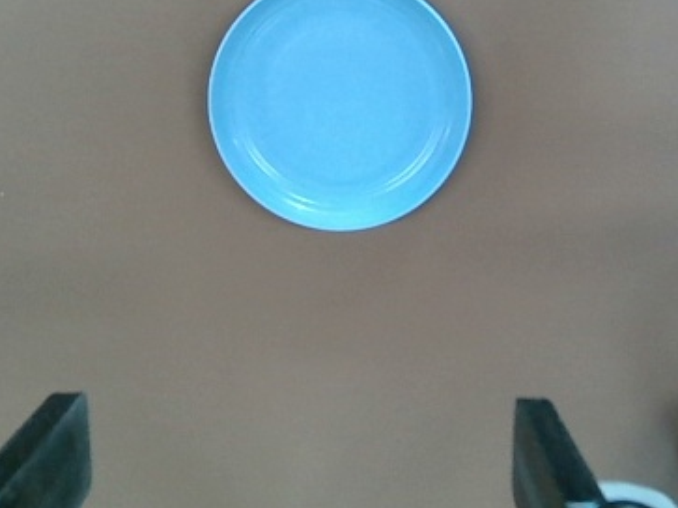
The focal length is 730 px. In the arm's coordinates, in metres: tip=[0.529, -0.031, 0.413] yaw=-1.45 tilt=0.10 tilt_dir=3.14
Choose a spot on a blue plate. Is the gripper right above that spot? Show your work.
Blue plate: pixel (340, 84)
Going straight down, the gripper lands at: (342, 117)
Gap right in the image ~ -0.001 m
Gap up in the image ~ 0.025 m
Image right, in the arm's axes = (cos(yaw), sin(yaw)) = (cos(-1.45), sin(-1.45)) = (0.121, -0.993)
Image up, in the arm's axes = (-sin(yaw), cos(yaw)) = (0.993, 0.121)
Move = gap right * image right + gap up * image up = -0.001 * (0.121, -0.993) + 0.025 * (0.993, 0.121) = (0.025, 0.004) m
New position = tip + move = (0.529, -0.031) + (0.025, 0.004) = (0.554, -0.027) m
Distance to move = sqrt(0.025**2 + 0.004**2) = 0.025 m
Lined up (within 0.02 m)? 0.025 >= 0.02, so no
